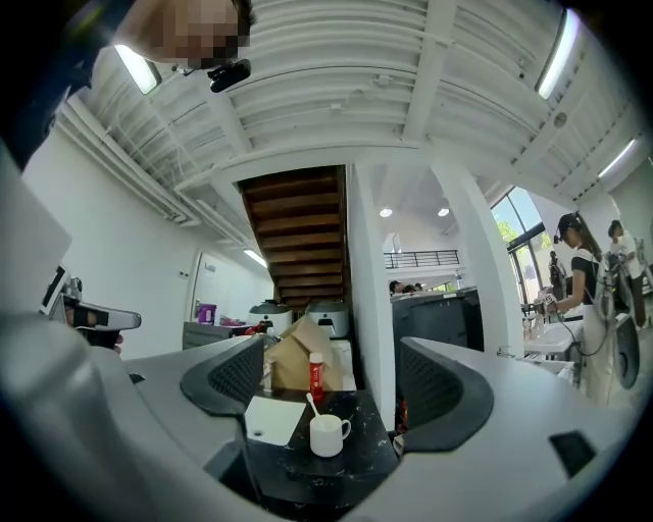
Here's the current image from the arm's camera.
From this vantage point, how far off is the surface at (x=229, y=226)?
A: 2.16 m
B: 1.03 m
A: 2.16 m
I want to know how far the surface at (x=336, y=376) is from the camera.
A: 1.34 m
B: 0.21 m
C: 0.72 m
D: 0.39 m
C: 0.72 m
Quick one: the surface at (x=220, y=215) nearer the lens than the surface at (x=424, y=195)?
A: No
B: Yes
B: Yes
